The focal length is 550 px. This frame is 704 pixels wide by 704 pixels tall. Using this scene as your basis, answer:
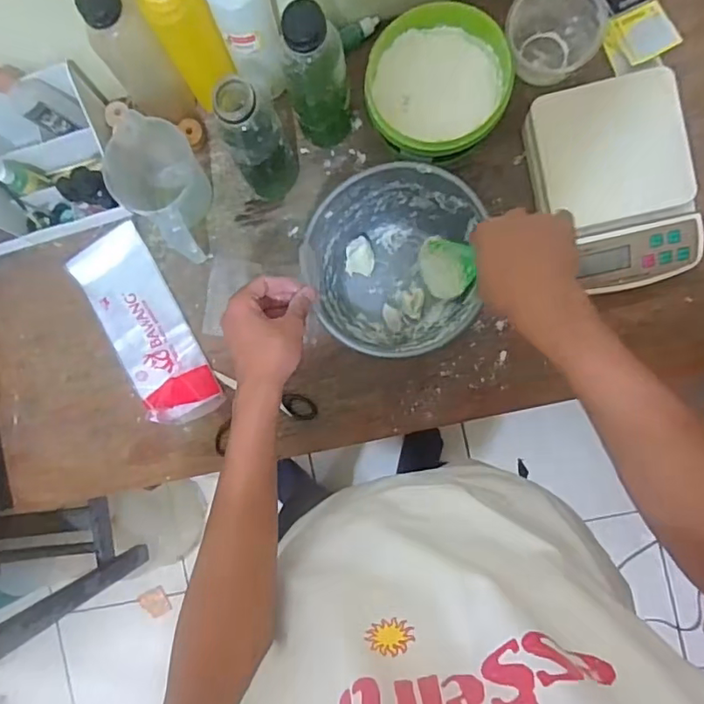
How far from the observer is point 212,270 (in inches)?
27.95

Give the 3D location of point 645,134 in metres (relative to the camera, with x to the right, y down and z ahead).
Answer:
(0.312, -0.227, 0.637)

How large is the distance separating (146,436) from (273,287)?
286mm

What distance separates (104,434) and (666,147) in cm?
73.4

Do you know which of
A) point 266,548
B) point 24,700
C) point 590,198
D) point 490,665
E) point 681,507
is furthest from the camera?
point 24,700

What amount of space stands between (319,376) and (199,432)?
172 mm

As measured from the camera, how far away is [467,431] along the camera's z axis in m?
1.370

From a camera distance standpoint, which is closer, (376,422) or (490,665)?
(490,665)

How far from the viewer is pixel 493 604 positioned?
31.6cm

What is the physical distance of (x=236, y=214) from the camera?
714 millimetres

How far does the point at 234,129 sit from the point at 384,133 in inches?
7.40

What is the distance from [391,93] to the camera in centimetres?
80.3

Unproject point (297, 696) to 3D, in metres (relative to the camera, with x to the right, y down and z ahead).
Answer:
(-0.035, 0.221, 0.329)

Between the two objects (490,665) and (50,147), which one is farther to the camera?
(50,147)

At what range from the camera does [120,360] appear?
693 mm

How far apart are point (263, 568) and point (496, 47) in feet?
1.977

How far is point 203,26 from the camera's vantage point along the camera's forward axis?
61.2 cm

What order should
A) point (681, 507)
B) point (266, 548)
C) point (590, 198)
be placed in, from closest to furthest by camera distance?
point (681, 507)
point (266, 548)
point (590, 198)

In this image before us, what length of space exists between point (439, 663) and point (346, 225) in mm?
493

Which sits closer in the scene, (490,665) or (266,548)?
(490,665)

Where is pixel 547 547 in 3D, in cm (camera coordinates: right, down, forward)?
(13.8, 14.0, 38.6)

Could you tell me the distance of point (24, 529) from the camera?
107.9 cm

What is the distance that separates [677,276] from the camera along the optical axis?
664 mm
